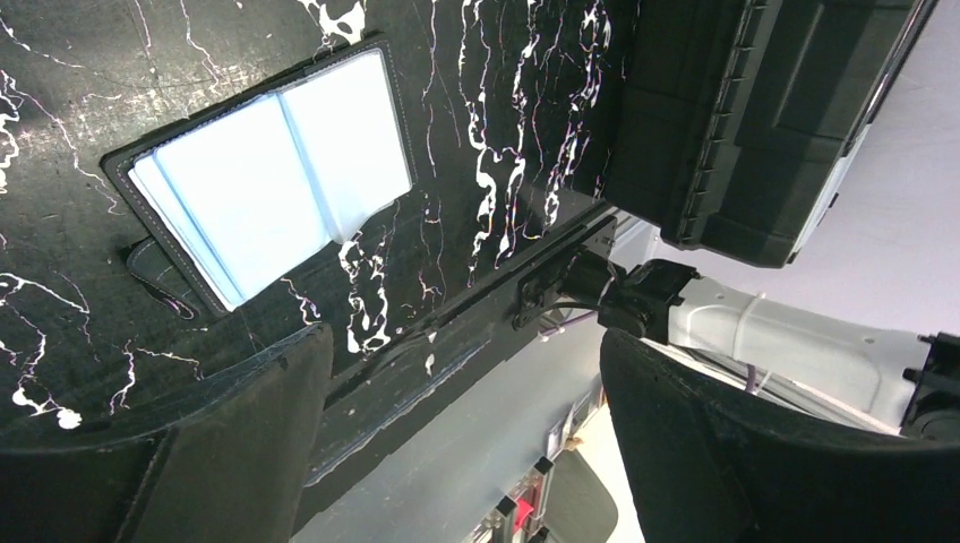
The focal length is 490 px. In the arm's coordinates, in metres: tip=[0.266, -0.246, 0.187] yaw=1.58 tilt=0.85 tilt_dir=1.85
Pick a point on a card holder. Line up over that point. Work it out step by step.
Card holder: pixel (258, 181)
Where the gripper would land: (219, 171)
Offset right in the image ≈ 0.018 m
Offset up in the image ≈ -0.012 m
Image right, in the arm's axes = (cos(yaw), sin(yaw)) = (cos(1.58), sin(1.58)) = (-0.009, 1.000)
Image up, in the arm's axes = (-sin(yaw), cos(yaw)) = (-1.000, -0.009)
Move = offset right × image right + offset up × image up = 0.018 × (-0.009, 1.000) + (-0.012) × (-1.000, -0.009) = (0.012, 0.018) m
New position = tip + move = (0.266, -0.246) + (0.012, 0.018) = (0.278, -0.228) m
Distance to move = √(0.012² + 0.018²) = 0.022 m
Already lined up (within 0.02 m)? 0.022 ≥ 0.02, so no
